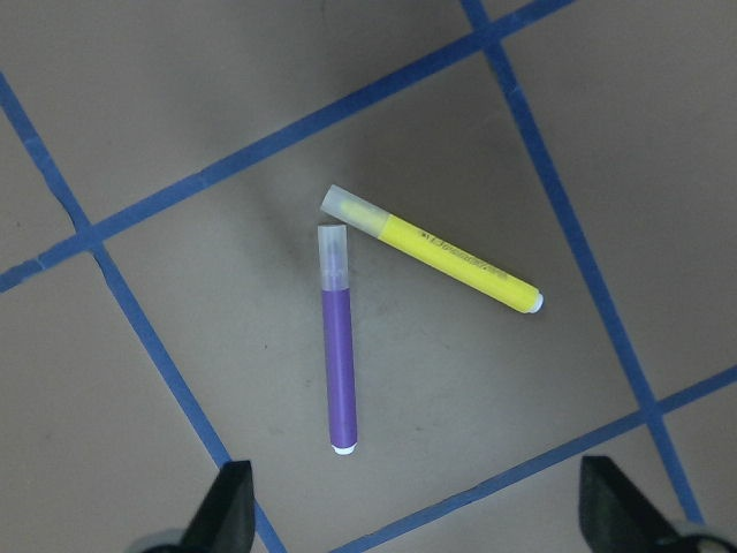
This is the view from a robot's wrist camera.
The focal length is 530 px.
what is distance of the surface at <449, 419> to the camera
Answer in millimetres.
316
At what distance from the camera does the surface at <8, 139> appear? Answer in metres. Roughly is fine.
0.28
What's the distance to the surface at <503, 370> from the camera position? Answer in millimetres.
311
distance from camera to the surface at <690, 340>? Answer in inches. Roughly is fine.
12
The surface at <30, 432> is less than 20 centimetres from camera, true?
no
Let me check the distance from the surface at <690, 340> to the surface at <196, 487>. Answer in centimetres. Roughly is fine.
30
